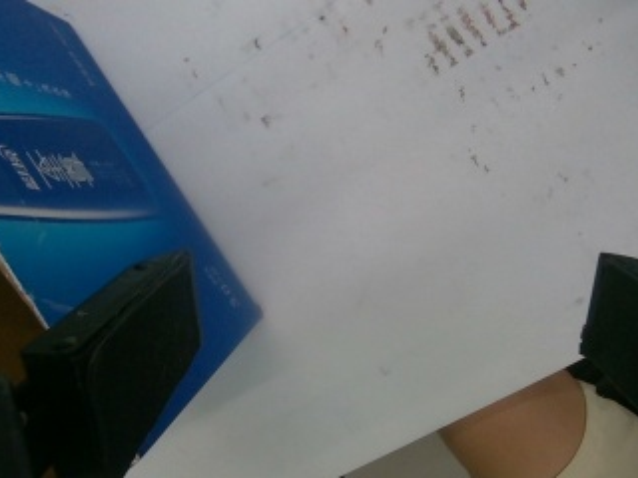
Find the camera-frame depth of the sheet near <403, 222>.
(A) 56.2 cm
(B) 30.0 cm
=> B
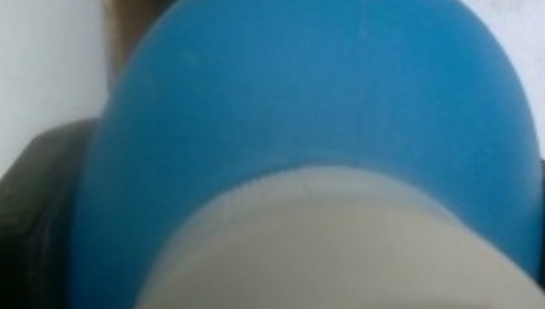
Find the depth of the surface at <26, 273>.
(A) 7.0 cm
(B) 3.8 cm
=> A
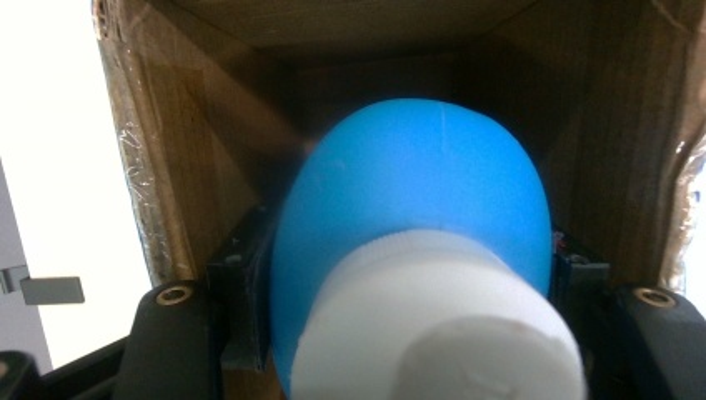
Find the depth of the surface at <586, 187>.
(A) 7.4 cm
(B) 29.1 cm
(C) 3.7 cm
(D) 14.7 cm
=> A
